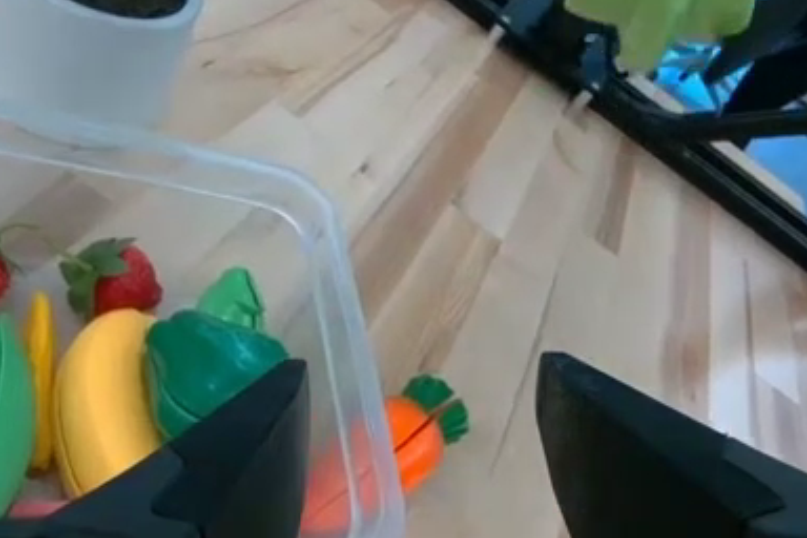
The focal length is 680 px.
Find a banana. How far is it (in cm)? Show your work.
Location: (106, 425)
Opposite edges: (56, 406), (148, 399)
Size in pixels = √((148 − 56)² + (406 − 399)²) = 92 px
True size ≈ 3.0 cm
Distance = focal length × true size / size in pixels = 680 × 3.0 / 92 = 22.2 cm
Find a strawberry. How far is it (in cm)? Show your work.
Location: (106, 272)
Opposite edges: (68, 284), (153, 270)
Size in pixels = √((153 − 68)² + (284 − 270)²) = 86 px
True size ≈ 3.3 cm
Distance = focal length × true size / size in pixels = 680 × 3.3 / 86 = 26.1 cm
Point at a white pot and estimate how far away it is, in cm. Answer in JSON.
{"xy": [87, 61], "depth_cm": 29.7}
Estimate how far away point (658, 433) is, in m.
0.076
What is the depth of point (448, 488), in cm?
31.2
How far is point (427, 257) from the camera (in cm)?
41.0
